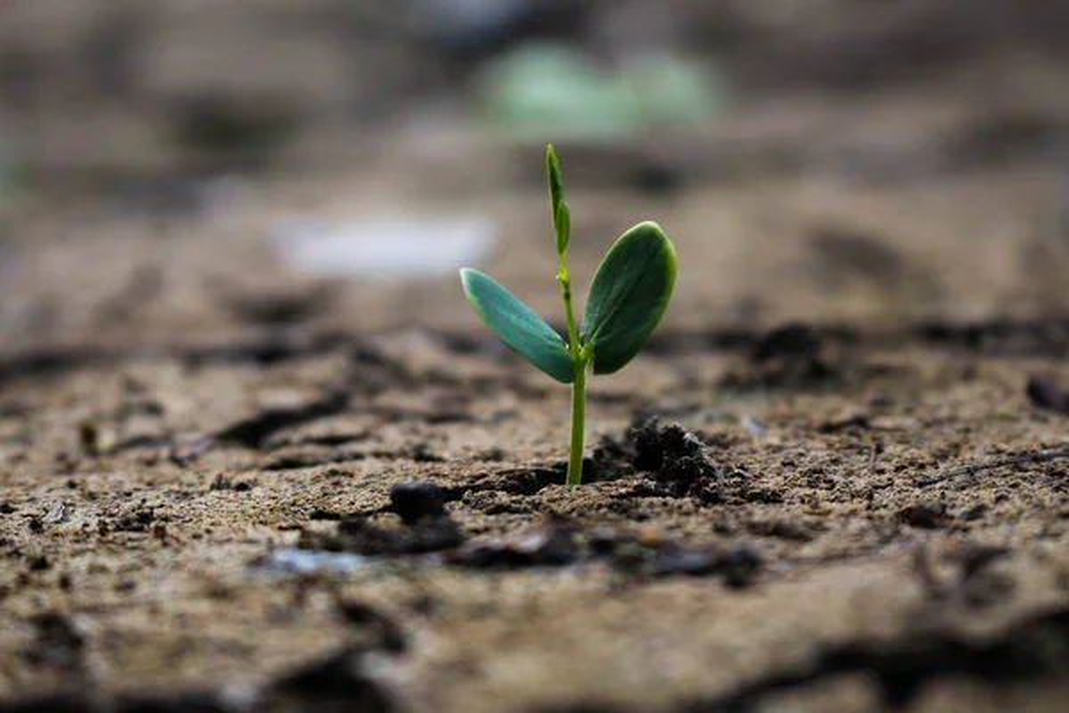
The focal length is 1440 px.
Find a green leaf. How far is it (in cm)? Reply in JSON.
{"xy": [628, 296], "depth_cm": 21.6}
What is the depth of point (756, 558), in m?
0.195
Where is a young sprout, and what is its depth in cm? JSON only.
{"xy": [603, 314], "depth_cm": 21.8}
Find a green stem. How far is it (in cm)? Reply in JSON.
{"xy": [578, 384], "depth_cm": 21.7}
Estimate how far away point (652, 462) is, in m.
0.233
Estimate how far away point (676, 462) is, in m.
0.225
